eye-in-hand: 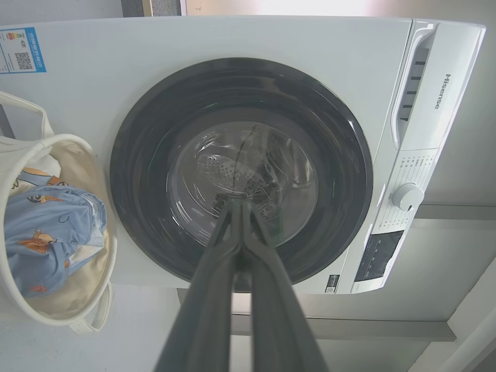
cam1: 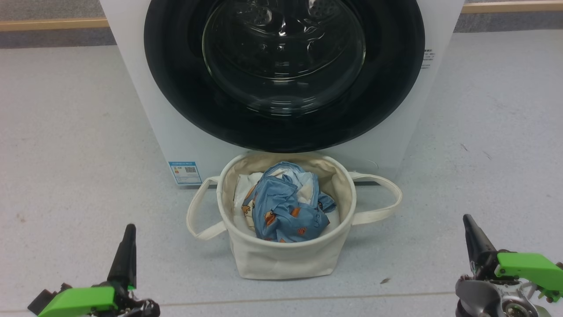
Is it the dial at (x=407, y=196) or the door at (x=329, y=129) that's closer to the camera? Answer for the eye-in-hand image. door
